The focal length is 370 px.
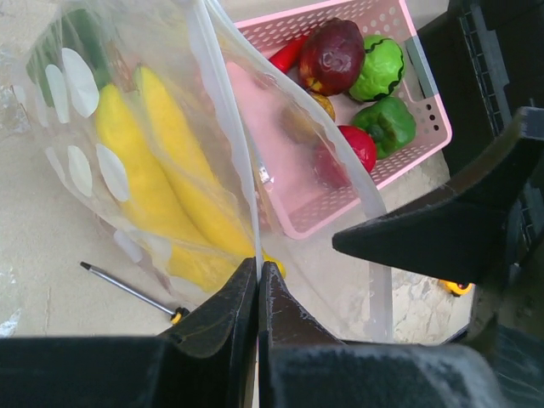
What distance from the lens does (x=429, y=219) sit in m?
0.169

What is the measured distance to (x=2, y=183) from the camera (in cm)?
31.2

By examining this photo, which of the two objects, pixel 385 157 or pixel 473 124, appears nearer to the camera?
pixel 385 157

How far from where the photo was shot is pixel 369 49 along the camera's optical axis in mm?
443

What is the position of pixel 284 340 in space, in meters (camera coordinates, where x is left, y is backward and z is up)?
(-0.002, -0.073, -0.027)

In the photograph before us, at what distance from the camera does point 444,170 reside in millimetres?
606

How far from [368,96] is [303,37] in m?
0.111

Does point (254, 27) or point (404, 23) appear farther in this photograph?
point (404, 23)

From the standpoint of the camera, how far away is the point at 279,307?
0.093m

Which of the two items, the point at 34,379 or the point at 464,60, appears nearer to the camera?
the point at 34,379

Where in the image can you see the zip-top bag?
(76, 85)

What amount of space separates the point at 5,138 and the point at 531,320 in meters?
0.381

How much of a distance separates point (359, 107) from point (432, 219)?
37.8 cm

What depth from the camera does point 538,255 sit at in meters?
0.114

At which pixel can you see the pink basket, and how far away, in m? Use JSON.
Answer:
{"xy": [434, 127], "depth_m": 0.496}

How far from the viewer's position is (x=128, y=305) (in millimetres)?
352

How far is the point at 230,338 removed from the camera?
0.239 ft

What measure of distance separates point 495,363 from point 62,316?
1.132 feet

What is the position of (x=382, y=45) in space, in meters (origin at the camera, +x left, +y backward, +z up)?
(-0.135, -0.444, 0.193)
